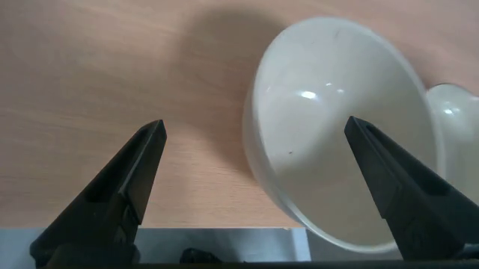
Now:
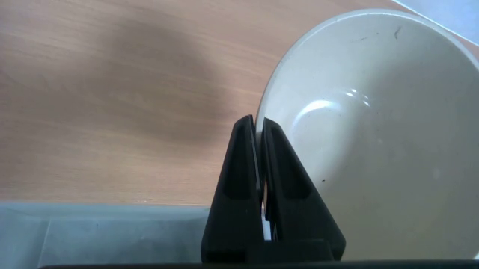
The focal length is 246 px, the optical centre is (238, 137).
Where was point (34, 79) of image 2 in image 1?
out of view
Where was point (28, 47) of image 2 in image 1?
out of view
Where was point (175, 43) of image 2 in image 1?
out of view
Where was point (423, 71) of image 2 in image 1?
out of view
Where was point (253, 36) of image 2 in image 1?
out of view
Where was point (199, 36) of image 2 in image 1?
out of view
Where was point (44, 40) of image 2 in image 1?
out of view
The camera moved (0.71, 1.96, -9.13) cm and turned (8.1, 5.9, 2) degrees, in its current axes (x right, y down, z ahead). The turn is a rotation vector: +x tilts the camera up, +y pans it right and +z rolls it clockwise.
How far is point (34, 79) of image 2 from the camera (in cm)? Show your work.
In image 1: out of view, so can't triangulate
Depth ≈ 19.3 cm
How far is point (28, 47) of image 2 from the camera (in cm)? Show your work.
In image 1: out of view, so can't triangulate
Depth ≈ 20.1 cm
